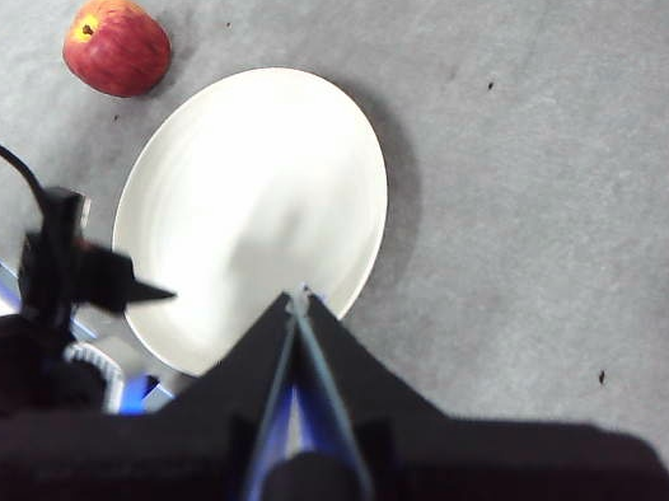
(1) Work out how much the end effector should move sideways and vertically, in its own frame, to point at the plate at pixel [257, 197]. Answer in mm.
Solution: 31 millimeters left, 70 millimeters down
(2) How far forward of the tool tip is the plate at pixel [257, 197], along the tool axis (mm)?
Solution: Approximately 245 millimeters
